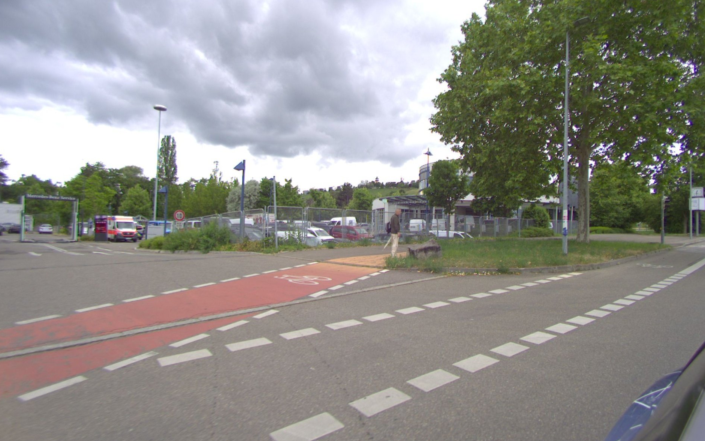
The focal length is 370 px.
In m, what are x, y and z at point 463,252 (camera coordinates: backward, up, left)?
(-12.04, -1.00, -3.58)

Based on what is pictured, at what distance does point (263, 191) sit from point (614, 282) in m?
59.7

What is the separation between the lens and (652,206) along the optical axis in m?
54.3

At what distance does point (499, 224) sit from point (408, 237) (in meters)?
18.6

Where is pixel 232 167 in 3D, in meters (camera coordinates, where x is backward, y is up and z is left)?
(-16.96, 2.33, 5.49)

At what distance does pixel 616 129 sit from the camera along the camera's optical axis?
15281mm

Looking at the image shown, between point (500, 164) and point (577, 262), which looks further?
point (500, 164)

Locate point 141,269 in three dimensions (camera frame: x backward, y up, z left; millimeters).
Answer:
(-9316, -1180, 5311)

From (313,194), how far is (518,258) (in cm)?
4668

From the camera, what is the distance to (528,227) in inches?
1358

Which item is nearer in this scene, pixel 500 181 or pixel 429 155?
pixel 500 181

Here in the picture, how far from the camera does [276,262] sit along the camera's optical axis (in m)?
11.2

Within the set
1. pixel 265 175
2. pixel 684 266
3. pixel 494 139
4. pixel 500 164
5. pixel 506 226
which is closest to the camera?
pixel 684 266

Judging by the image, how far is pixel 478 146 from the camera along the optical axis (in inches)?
736

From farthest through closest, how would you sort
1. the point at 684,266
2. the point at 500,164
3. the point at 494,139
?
the point at 500,164 > the point at 494,139 > the point at 684,266

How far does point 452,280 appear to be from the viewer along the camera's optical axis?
29.9ft

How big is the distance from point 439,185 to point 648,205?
36181 millimetres

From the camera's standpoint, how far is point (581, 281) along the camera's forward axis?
900 centimetres

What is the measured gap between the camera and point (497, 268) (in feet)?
34.5

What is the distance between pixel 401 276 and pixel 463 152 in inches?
480

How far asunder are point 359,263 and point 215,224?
9734mm

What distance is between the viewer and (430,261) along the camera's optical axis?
1074 cm

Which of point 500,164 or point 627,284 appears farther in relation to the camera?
point 500,164
